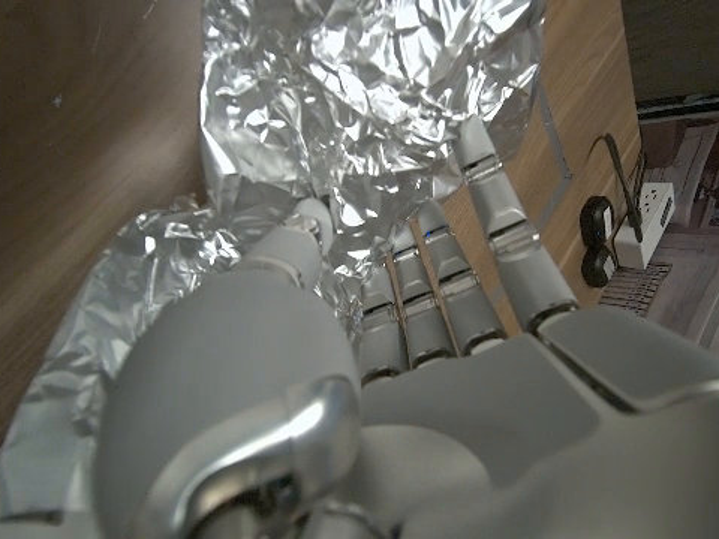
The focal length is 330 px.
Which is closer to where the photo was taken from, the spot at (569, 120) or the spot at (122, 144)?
The spot at (122, 144).
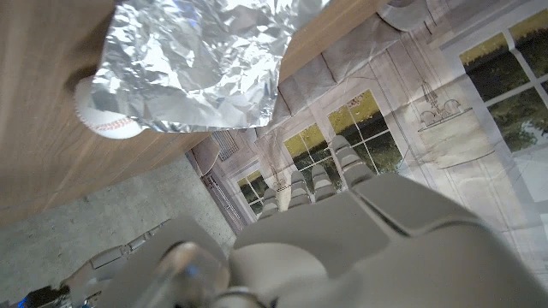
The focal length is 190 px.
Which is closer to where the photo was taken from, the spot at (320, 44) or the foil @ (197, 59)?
The foil @ (197, 59).
